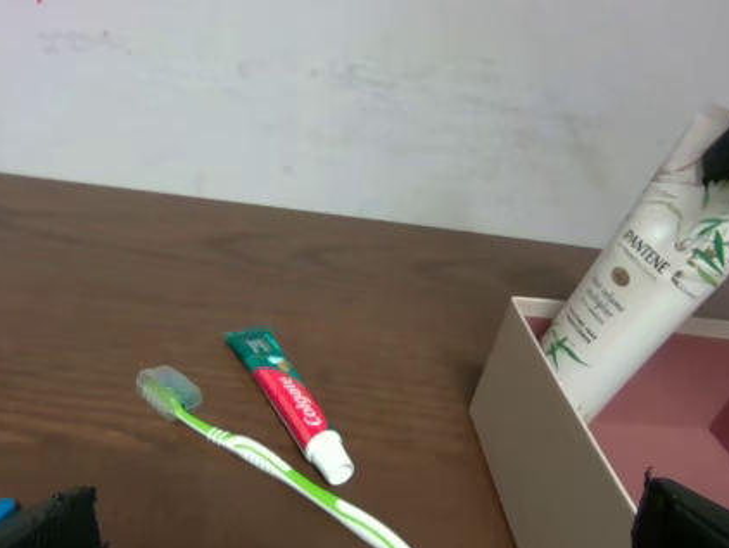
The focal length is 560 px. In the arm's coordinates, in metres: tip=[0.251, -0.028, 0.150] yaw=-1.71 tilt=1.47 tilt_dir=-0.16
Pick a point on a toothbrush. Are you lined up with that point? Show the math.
Toothbrush: at (170, 391)
Spot straight below the gripper: below the image
Offset right in the image ≈ -0.080 m
Offset up in the image ≈ 0.188 m
Image right, in the arm's axes = (cos(yaw), sin(yaw)) = (cos(-1.71), sin(-1.71)) = (-0.139, -0.990)
Image up, in the arm's axes = (-sin(yaw), cos(yaw)) = (0.990, -0.139)
Move = offset right * image right + offset up * image up = -0.080 * (-0.139, -0.990) + 0.188 * (0.990, -0.139) = (0.197, 0.053) m
New position = tip + move = (0.251, -0.028) + (0.197, 0.053) = (0.448, 0.025) m
Distance to move = sqrt(0.197^2 + 0.053^2) = 0.204 m
Lined up (within 0.02 m)? 0.204 >= 0.02, so no
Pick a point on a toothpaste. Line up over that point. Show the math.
Toothpaste: at (254, 344)
Spot straight below the gripper: below the image
Offset right in the image ≈ -0.039 m
Offset up in the image ≈ 0.244 m
Image right, in the arm's axes = (cos(yaw), sin(yaw)) = (cos(-1.71), sin(-1.71)) = (-0.139, -0.990)
Image up, in the arm's axes = (-sin(yaw), cos(yaw)) = (0.990, -0.139)
Move = offset right * image right + offset up * image up = -0.039 * (-0.139, -0.990) + 0.244 * (0.990, -0.139) = (0.247, 0.005) m
New position = tip + move = (0.251, -0.028) + (0.247, 0.005) = (0.498, -0.023) m
Distance to move = sqrt(0.247^2 + 0.005^2) = 0.247 m
Lined up before moving (within 0.02 m)? 0.247 >= 0.02, so no
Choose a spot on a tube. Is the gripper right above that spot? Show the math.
Tube: at (691, 232)
Spot straight below the gripper: below the image
Offset right in the image ≈ 0.153 m
Offset up in the image ≈ 0.172 m
Image right, in the arm's axes = (cos(yaw), sin(yaw)) = (cos(-1.71), sin(-1.71)) = (-0.139, -0.990)
Image up, in the arm's axes = (-sin(yaw), cos(yaw)) = (0.990, -0.139)
Move = offset right * image right + offset up * image up = 0.153 * (-0.139, -0.990) + 0.172 * (0.990, -0.139) = (0.149, -0.175) m
New position = tip + move = (0.251, -0.028) + (0.149, -0.175) = (0.400, -0.203) m
Distance to move = sqrt(0.149^2 + (-0.175)^2) = 0.230 m
Lined up (within 0.02 m)? 0.230 >= 0.02, so no
